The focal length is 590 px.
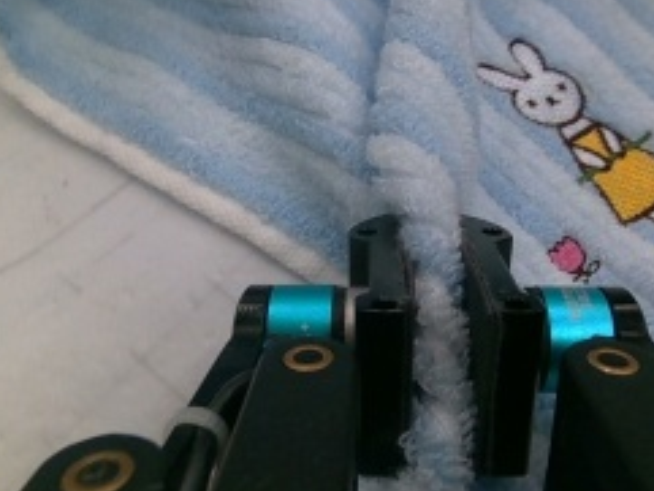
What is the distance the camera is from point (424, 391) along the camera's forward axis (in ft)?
0.285

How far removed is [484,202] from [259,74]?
6.2 cm

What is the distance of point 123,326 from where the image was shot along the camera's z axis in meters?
0.116

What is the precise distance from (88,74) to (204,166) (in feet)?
0.132

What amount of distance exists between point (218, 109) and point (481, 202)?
0.214 feet

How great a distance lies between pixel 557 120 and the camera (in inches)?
5.47

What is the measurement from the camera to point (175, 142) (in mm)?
134

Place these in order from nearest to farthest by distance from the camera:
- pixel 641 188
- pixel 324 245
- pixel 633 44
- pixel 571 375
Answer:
pixel 571 375 < pixel 324 245 < pixel 641 188 < pixel 633 44

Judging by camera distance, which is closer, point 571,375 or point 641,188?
point 571,375

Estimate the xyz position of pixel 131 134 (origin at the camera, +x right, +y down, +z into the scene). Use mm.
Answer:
(-44, -25, 136)

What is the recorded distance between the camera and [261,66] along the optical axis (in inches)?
5.56

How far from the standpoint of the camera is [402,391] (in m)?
0.078

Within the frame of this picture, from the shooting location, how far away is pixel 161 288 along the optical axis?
0.393ft

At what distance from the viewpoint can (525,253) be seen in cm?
10.6

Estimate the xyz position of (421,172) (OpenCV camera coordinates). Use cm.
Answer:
(1.6, -1.3, 10.1)

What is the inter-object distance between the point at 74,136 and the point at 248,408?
0.323 ft

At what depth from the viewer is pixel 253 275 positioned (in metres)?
0.121

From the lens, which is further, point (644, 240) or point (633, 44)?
point (633, 44)

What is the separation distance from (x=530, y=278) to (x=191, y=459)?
6.5 cm

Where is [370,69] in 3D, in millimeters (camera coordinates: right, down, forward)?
(10, -40, 132)

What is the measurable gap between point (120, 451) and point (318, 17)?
0.116 m

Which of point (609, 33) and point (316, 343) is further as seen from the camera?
point (609, 33)

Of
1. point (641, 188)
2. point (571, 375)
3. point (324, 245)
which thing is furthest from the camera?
point (641, 188)
